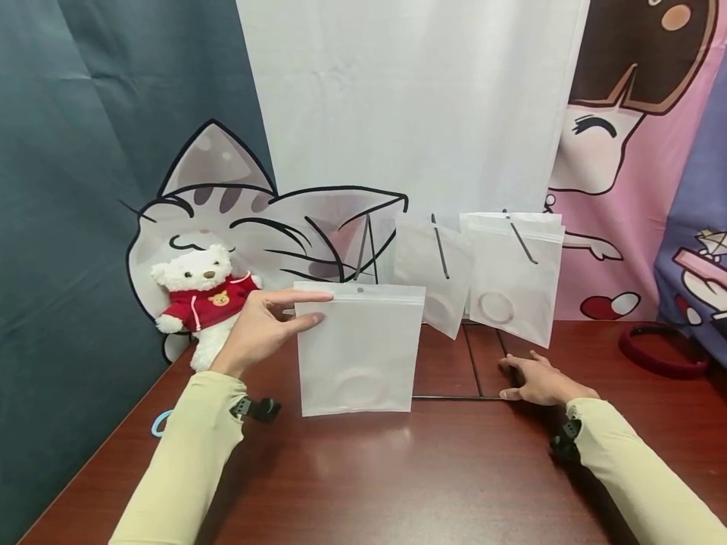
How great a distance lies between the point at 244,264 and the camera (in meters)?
0.79

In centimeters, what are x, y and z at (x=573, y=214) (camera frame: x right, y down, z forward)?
(39.0, -12.0, 62.5)

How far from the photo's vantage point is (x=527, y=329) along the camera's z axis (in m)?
0.59

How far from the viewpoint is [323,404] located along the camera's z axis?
20.53 inches

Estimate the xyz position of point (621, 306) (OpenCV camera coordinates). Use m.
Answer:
(0.542, 0.078, 0.698)

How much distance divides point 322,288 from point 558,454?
0.40 metres

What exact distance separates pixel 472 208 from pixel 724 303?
1.431 feet

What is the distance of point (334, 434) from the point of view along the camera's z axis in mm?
534

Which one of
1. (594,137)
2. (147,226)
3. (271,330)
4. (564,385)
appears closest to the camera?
(271,330)

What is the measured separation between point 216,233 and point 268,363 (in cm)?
34.1

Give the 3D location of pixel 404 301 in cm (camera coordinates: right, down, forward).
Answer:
(5.1, 4.0, 43.2)

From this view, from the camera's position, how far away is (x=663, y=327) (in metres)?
0.67

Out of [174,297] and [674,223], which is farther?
[174,297]

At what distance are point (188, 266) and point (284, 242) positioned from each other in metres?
0.18

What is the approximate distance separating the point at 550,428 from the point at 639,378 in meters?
0.21

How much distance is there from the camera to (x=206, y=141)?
64.8cm

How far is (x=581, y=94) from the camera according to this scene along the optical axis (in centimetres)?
53.5

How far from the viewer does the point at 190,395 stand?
1.213ft

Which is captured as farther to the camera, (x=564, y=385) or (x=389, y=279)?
(x=389, y=279)

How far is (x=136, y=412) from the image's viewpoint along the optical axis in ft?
1.98

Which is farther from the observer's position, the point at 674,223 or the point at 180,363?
the point at 180,363

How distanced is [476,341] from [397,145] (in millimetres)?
438

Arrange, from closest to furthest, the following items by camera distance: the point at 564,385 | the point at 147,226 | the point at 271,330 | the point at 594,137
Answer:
the point at 271,330 → the point at 564,385 → the point at 594,137 → the point at 147,226
